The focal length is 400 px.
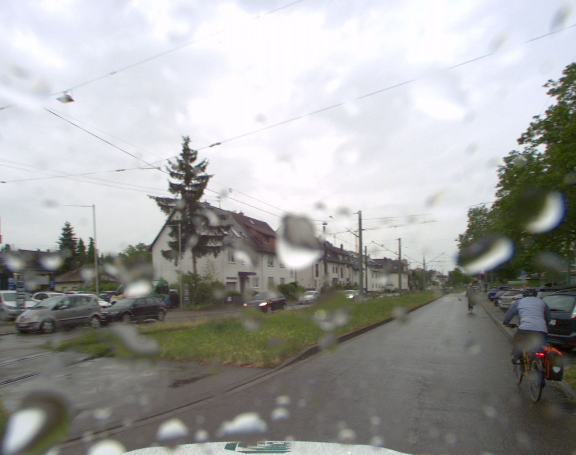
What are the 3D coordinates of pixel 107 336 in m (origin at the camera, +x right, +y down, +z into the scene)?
(-5.71, 3.36, 11.85)

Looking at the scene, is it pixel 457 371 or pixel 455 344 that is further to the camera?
pixel 455 344

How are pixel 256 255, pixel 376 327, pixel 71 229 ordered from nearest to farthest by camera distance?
pixel 376 327
pixel 256 255
pixel 71 229

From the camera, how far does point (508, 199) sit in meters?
33.9

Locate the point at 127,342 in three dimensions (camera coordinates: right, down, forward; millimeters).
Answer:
(-4452, 3114, 10410)

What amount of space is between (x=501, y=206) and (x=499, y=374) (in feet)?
103

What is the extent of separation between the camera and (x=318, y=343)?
9547 millimetres

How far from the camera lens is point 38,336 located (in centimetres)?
1492

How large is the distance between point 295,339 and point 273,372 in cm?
254

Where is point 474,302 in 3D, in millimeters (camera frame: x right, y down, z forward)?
(11290, 4649, 25291)

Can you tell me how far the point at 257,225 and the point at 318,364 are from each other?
51103 mm

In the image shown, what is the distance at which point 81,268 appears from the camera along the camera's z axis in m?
55.1

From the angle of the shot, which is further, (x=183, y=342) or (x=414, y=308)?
(x=414, y=308)

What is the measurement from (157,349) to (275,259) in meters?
46.1

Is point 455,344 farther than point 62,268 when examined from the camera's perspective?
No

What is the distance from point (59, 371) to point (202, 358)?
2.75m

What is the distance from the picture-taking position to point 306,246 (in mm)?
70398

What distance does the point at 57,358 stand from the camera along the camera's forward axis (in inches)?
329

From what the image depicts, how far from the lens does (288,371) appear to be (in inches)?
276

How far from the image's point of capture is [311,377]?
6599 mm

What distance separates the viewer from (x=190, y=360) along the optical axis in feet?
26.5

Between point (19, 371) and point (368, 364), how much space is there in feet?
22.4

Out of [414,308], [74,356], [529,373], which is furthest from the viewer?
[414,308]
